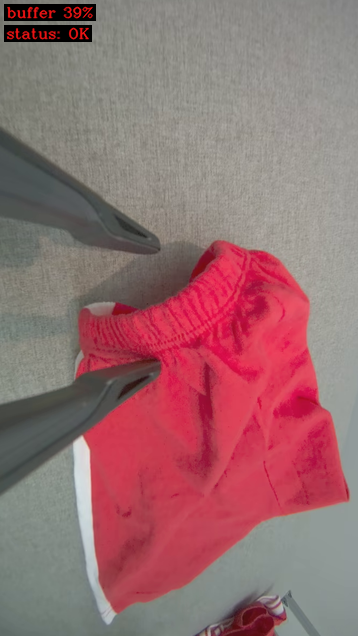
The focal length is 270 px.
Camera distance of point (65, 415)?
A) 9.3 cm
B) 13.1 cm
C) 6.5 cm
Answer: C) 6.5 cm
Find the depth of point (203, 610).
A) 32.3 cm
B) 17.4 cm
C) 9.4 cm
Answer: A) 32.3 cm
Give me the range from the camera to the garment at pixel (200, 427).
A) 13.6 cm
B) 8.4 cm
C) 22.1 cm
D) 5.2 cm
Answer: A) 13.6 cm
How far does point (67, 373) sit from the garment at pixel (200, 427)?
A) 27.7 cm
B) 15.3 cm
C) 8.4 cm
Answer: C) 8.4 cm
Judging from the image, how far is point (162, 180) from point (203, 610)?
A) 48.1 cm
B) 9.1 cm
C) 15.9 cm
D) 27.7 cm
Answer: A) 48.1 cm
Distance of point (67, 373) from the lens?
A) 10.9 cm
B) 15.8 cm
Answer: B) 15.8 cm
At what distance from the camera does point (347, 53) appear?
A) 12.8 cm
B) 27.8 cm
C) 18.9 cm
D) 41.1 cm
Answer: C) 18.9 cm
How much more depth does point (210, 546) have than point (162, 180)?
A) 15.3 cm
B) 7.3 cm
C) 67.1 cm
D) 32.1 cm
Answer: B) 7.3 cm
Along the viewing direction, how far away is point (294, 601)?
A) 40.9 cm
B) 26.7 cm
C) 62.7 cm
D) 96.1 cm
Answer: D) 96.1 cm
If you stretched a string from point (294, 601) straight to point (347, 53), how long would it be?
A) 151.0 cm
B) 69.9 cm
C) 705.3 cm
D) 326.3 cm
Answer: A) 151.0 cm
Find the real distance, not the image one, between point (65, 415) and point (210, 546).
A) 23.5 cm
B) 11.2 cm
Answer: A) 23.5 cm
